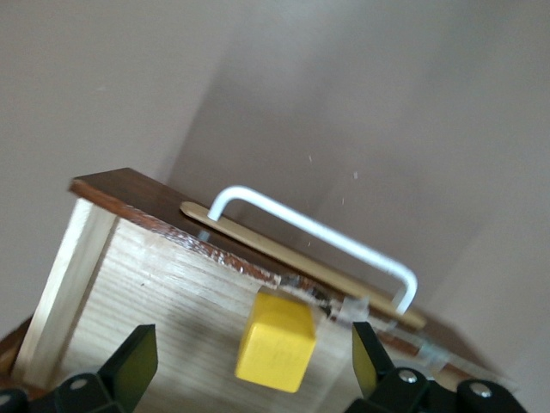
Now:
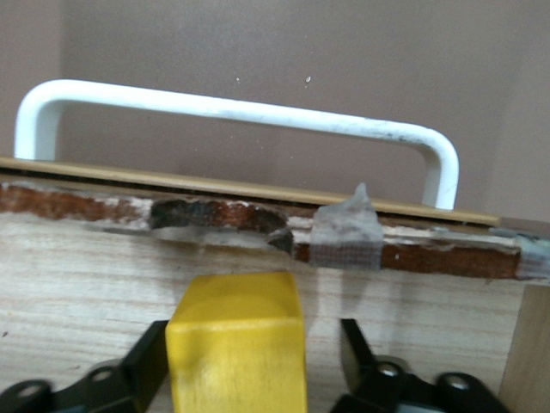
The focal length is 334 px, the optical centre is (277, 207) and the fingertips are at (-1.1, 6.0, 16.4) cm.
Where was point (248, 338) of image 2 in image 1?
[288, 340]
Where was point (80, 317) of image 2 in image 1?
[186, 290]
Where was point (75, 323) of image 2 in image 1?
[182, 292]
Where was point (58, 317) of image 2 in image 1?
[174, 286]
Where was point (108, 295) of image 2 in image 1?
[206, 284]
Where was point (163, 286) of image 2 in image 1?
[239, 291]
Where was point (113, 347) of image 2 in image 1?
[197, 312]
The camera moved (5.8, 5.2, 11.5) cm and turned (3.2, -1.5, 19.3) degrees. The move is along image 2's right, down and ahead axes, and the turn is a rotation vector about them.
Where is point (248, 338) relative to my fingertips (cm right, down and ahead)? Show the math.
Same point in image 1: (288, 340)
Lens distortion: small
Corrected for the turn = (288, 340) rotated by (-3.2, 1.5, -19.3) degrees = (345, 349)
Shift in x = 345 - 248 = 97 px
Pixels from centre = 345 - 277 = 68 px
Depth = (focal length * move right - pixels from centre * move ahead) / shift = (334 * 5.8 - 68 * 11.5) / 97 = (1937.2 - 782) / 97 = 1155.2 / 97 = 11.9 cm
Right of the camera = (x - centre x) * depth / focal length = (248 - 277) * 11.9 / 334 = -1.0 cm
Down from the camera = (y - centre y) * depth / focal length = (338 - 207) * 11.9 / 334 = 4.7 cm
From the fingertips = (right, down, depth) - fingertips = (-1.0, 4.7, 11.9) - (-1.1, 6.0, 16.4) = (0.1, -1.3, -4.5) cm
Between the fingers? maybe
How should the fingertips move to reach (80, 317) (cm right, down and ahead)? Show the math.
Same point in image 1: (186, 290)
Lens distortion: small
Corrected for the turn = (186, 290) rotated by (-3.2, 1.5, -19.3) degrees = (230, 334)
Shift in x = 230 - 80 = 150 px
Pixels from centre = 230 - 277 = -47 px
Depth = (focal length * move right - pixels from centre * move ahead) / shift = (334 * 5.8 - (-47) * 11.5) / 150 = (1937.2 - (-540.5)) / 150 = 2477.7 / 150 = 16.5 cm
Right of the camera: about -9.9 cm
Down from the camera: about 5.5 cm
From the fingertips = (right, down, depth) - fingertips = (-9.9, 5.5, 16.5) - (-1.1, 6.0, 16.4) = (-8.8, -0.5, 0.1) cm
Between the fingers? no
